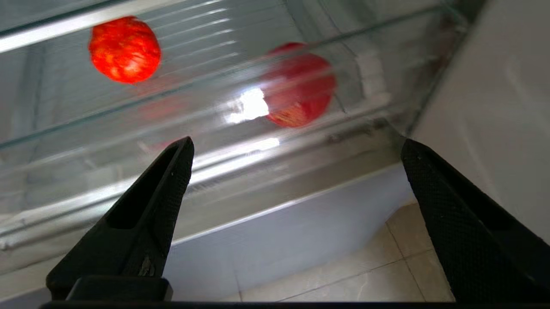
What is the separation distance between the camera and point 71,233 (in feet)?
1.170

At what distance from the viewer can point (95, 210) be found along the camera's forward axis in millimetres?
344

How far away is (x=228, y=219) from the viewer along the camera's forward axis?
347 mm

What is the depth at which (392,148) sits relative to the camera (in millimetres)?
372

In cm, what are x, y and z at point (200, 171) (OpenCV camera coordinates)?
(-9.4, 2.4, 35.1)

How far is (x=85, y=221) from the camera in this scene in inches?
14.01

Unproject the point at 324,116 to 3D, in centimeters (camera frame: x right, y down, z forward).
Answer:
(5.8, -4.3, 33.4)

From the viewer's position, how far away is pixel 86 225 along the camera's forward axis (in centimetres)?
36.0

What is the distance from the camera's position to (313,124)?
341 mm

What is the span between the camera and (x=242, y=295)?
3.044 ft

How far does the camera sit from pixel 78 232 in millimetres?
357

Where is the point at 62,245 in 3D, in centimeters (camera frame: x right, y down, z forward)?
(-26.4, 11.7, 34.9)
